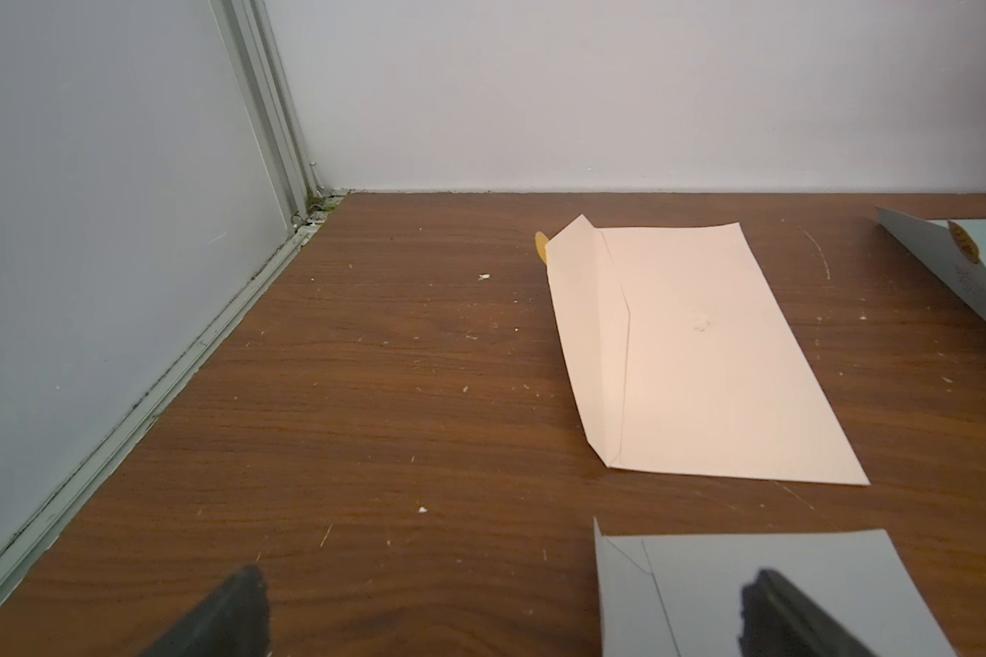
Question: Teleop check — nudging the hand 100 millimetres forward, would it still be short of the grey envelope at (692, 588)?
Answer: no

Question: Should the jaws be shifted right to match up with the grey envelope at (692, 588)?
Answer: yes

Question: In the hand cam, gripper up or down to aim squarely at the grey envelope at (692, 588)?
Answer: down

